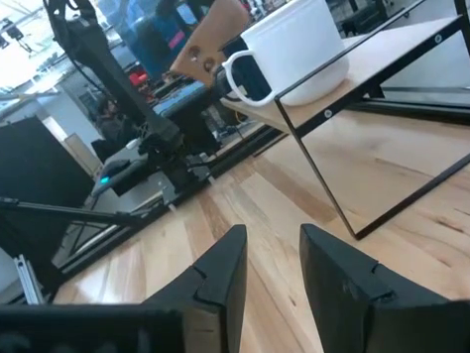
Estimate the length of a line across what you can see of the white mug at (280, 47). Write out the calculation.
Actual span ≈ 6.5 cm
Opposite edges: (261, 20), (301, 78)
Span in pixels = √((301 - 261)² + (78 - 20)²) = 70 px
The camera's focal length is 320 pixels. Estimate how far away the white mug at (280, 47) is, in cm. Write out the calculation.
Depth = focal length × actual span / span in pixels = 320 × 6.5 / 70 = 29.7 cm
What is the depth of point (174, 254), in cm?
54.7
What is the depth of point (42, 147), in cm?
362.7
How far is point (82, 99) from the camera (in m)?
3.888
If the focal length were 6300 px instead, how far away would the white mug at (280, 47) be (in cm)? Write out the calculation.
Depth = focal length × actual span / span in pixels = 6300 × 6.5 / 70 = 585.0 cm
